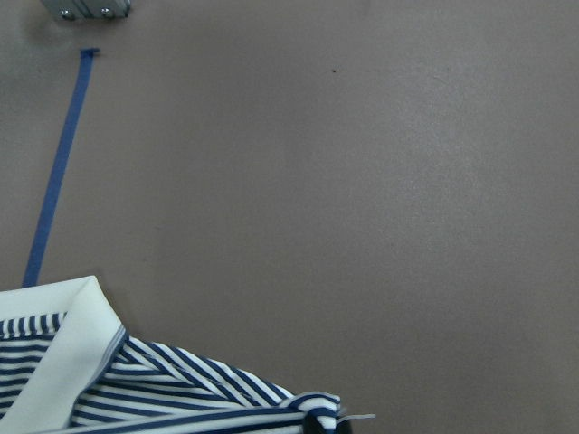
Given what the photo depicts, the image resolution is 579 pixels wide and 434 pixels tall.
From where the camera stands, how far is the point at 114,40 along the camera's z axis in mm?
319

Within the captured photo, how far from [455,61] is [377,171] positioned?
0.318ft

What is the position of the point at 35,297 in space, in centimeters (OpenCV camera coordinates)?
(-15.6, 5.0, 25.5)

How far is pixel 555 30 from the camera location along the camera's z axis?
0.923 ft

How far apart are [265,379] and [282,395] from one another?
0.01 meters

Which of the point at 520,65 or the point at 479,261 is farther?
the point at 520,65

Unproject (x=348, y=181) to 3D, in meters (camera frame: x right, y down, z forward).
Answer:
(0.036, -0.022, 0.262)

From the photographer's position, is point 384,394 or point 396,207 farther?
point 396,207

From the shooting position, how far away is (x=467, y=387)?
0.713ft

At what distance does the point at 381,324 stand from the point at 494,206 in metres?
0.10

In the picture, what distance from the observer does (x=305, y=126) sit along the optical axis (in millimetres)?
279

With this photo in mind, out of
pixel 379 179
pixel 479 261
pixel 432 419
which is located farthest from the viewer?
pixel 379 179

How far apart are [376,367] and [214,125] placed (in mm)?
185

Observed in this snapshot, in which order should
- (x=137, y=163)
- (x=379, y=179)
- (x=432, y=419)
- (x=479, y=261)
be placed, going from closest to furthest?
1. (x=432, y=419)
2. (x=479, y=261)
3. (x=379, y=179)
4. (x=137, y=163)

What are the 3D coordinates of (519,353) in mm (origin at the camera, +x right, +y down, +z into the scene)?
(121, 73, 220)

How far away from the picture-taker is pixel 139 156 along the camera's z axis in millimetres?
284

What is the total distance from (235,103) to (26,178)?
15.3cm

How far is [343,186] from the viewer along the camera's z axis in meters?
0.26

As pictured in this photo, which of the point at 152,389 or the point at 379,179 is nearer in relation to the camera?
the point at 152,389

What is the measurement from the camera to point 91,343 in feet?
0.79

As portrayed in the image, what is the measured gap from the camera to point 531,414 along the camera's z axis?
0.689 feet

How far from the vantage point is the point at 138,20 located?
32.3cm

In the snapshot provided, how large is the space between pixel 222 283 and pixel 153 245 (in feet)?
0.17
